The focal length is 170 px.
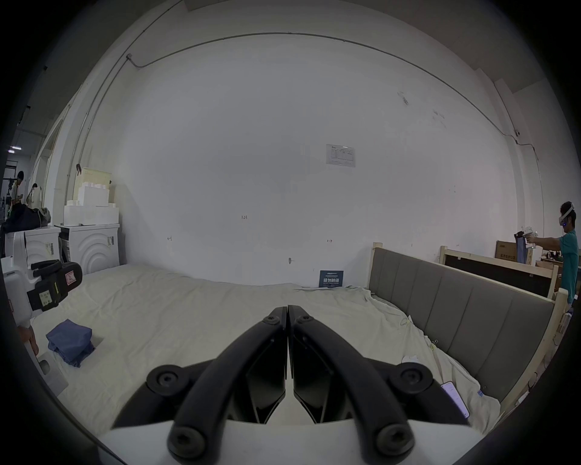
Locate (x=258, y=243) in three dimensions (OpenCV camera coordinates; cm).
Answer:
(-22.6, 7.4, 118.2)

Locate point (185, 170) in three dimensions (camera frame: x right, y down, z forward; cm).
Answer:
(-83.2, -49.1, 114.2)

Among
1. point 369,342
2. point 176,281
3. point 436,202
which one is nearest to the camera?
point 369,342

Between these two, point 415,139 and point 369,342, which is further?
point 415,139

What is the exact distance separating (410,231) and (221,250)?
1488mm

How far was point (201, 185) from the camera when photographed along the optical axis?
115.2 centimetres

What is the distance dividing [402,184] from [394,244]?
19.43 inches

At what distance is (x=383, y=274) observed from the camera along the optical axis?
918mm

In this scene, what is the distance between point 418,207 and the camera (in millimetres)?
1191

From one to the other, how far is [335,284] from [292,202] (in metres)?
0.673

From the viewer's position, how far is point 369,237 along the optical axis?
119.6 centimetres

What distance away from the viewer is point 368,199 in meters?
1.182

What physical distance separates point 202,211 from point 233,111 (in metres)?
0.845

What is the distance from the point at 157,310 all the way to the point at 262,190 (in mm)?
967

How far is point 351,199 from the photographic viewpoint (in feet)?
3.871

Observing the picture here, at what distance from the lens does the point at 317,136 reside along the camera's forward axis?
3.768 ft

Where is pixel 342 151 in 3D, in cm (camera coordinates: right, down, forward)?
(38.6, -61.1, 115.8)

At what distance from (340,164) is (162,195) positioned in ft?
4.745

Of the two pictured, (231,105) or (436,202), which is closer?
(231,105)

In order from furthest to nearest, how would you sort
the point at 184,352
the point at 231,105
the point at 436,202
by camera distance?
the point at 436,202 → the point at 231,105 → the point at 184,352

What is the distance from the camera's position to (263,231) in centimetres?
117.9

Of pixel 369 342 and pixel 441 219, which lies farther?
pixel 441 219

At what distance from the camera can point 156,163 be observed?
1129mm
